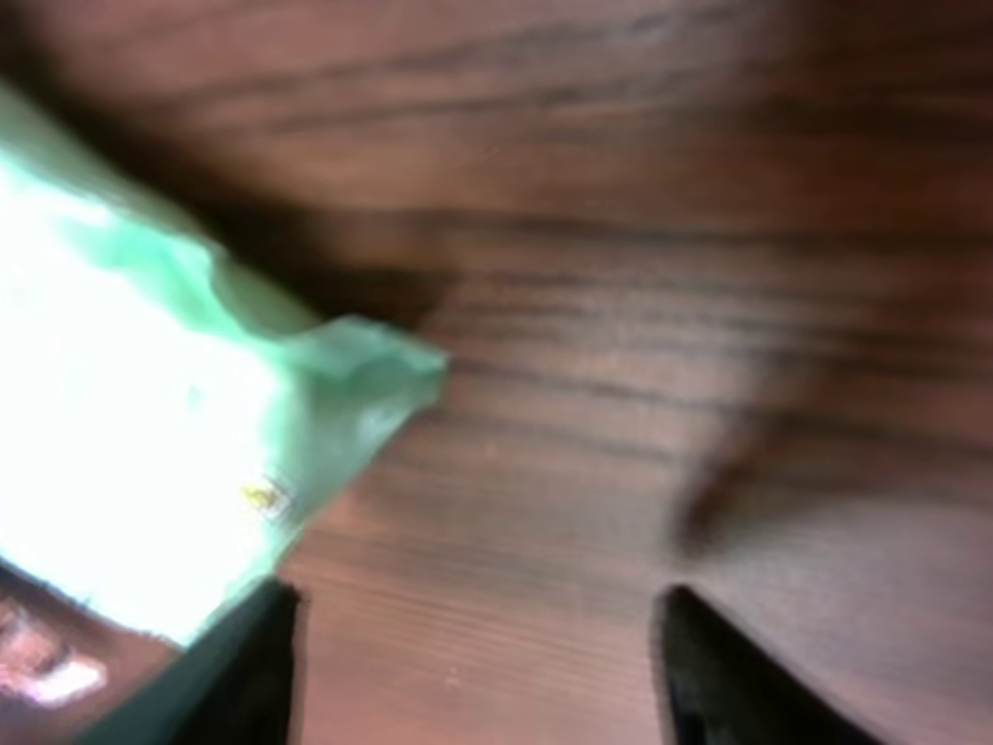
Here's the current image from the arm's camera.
From fingertips to the green packet, what's the distance? Measure in cm. Format: JSON

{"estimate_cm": 5.8}

